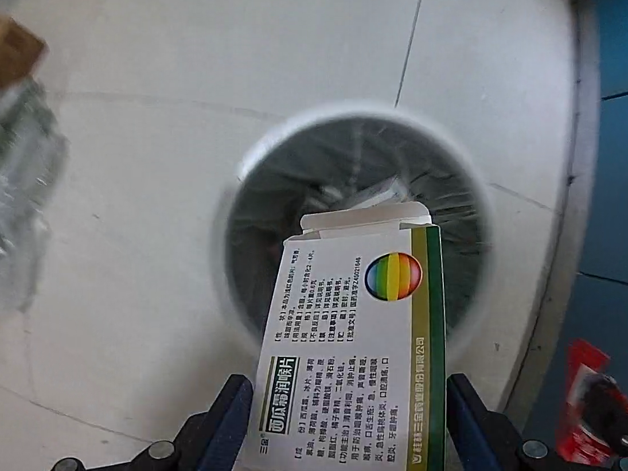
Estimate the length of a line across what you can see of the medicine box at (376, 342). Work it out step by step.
Actual size ≈ 6.3 cm
Edges: (262, 338), (445, 345)
Size in the image = sqrt((445 - 262)^2 + (345 - 338)^2) = 183 px
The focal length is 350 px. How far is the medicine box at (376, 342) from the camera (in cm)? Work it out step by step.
Distance = focal length * actual size / size in the image = 350 * 6.3 / 183 = 12.0 cm
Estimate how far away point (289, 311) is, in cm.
12.4
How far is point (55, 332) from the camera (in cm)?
46.1
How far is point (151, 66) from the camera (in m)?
0.41
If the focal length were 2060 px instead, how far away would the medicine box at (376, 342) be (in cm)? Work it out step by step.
Distance = focal length * actual size / size in the image = 2060 * 6.3 / 183 = 70.9 cm
